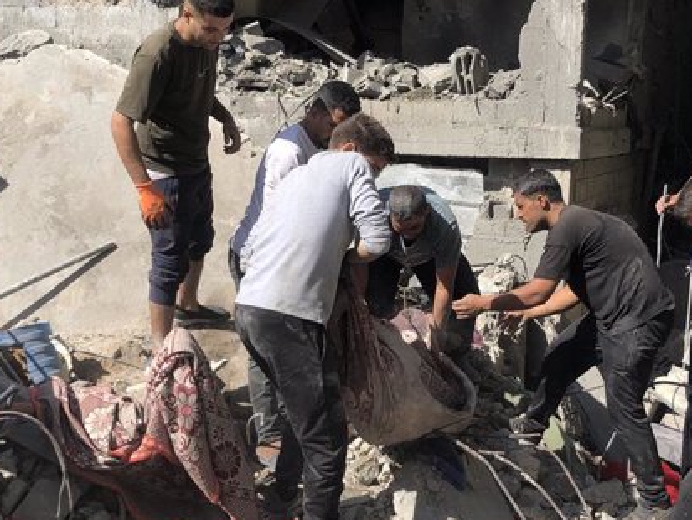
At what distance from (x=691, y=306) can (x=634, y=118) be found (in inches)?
180

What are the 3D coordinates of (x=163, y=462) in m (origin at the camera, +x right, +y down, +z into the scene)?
(-0.78, 0.86, 3.89)

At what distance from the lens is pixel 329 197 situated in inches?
136

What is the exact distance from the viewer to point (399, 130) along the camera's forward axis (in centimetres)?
713

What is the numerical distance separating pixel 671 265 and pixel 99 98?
6047mm

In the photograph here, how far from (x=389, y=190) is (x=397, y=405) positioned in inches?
41.3

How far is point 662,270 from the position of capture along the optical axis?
30.8 feet

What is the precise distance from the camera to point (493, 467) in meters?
4.31

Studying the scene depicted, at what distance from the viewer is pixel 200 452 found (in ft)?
12.2

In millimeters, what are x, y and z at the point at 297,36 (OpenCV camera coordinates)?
(-502, -2368, 9749)

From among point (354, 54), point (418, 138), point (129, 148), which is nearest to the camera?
point (129, 148)

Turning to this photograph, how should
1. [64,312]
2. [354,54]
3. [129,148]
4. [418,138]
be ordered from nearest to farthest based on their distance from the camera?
[129,148] < [64,312] < [418,138] < [354,54]

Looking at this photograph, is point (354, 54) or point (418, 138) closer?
point (418, 138)

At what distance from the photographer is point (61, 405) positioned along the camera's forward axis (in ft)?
12.7

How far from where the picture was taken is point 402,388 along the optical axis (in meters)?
3.89

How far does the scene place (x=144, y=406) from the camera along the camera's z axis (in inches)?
151

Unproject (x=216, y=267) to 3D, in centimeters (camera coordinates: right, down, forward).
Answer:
(-86, 5, 616)

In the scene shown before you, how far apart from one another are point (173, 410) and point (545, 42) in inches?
176

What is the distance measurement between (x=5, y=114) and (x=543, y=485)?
4995 millimetres

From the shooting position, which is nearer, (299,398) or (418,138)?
(299,398)

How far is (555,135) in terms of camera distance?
670 centimetres

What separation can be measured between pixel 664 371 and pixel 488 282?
1783 mm

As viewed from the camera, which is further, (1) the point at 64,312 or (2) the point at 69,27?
(2) the point at 69,27
